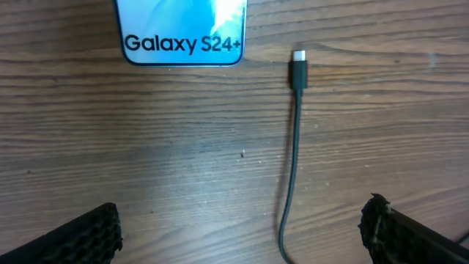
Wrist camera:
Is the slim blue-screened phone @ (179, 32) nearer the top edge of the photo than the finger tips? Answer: yes
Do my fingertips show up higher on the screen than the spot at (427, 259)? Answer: yes
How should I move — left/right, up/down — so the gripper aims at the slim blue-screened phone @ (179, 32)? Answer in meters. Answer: left by 0.032 / up by 0.063
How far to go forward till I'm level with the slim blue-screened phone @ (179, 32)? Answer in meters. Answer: 0.083
